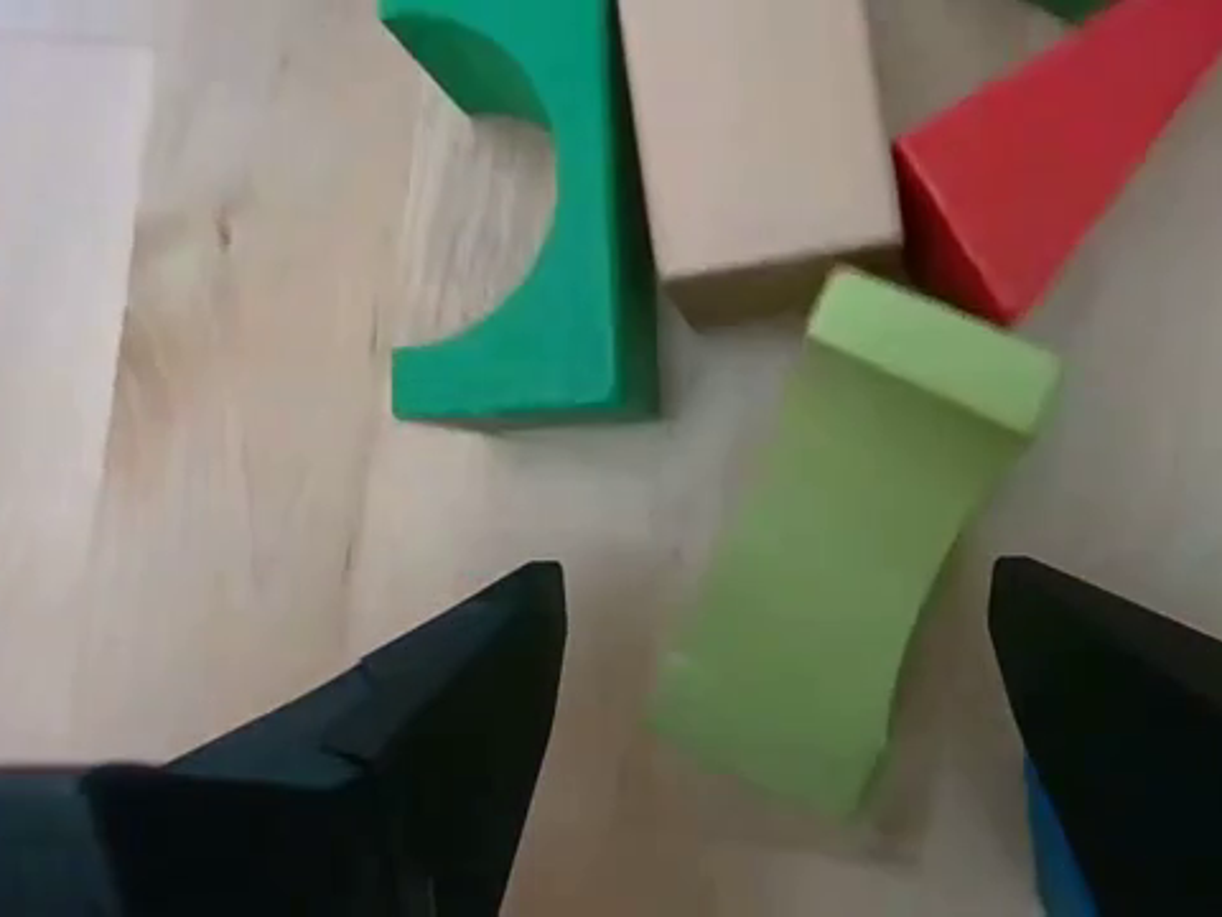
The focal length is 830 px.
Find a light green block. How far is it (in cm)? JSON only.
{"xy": [920, 390], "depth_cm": 10.5}
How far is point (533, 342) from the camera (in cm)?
10.1
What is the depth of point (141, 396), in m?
0.137
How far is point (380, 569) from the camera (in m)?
0.132
